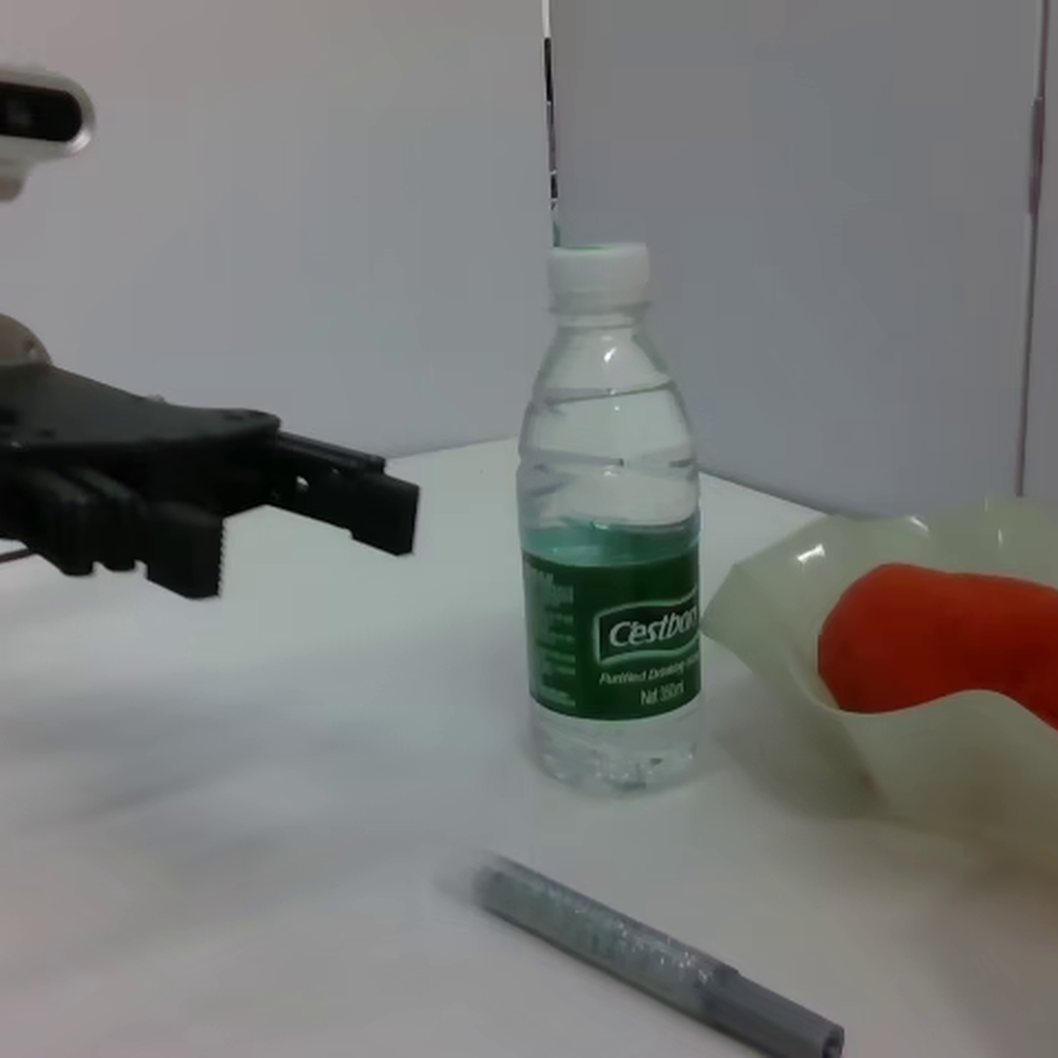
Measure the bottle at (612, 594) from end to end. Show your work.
Actual size ≈ 17.6 cm
Endpoints: (597, 248), (622, 792)
Apparent size = √((622 - 597)² + (792 - 248)²) = 545 px
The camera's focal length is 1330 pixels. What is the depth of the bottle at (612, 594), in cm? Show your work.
Depth = focal length · actual size / apparent size = 1330 · 17.6 / 545 = 43.0 cm
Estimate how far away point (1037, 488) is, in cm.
61.4
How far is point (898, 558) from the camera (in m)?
0.53
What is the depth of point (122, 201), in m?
0.82
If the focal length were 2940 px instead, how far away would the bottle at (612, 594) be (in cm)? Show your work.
Depth = focal length · actual size / apparent size = 2940 · 17.6 / 545 = 94.9 cm
